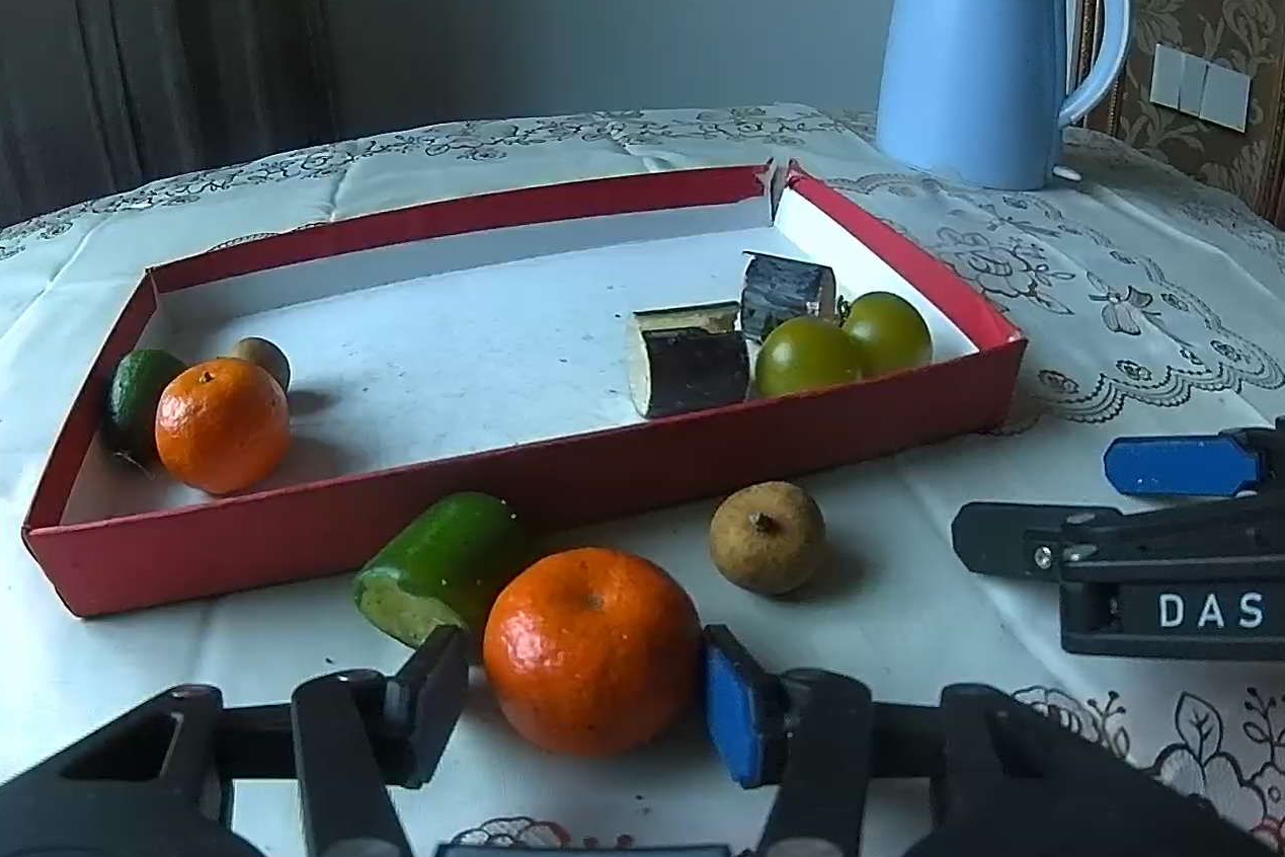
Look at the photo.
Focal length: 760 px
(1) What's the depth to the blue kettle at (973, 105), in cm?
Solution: 45.2 centimetres
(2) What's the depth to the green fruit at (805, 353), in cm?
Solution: 22.4 centimetres
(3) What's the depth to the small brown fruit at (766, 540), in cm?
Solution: 17.1 centimetres
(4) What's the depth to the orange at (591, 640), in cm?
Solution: 12.8 centimetres
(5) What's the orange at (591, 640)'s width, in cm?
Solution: 3.9 centimetres
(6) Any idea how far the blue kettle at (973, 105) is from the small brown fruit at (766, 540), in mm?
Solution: 460 millimetres
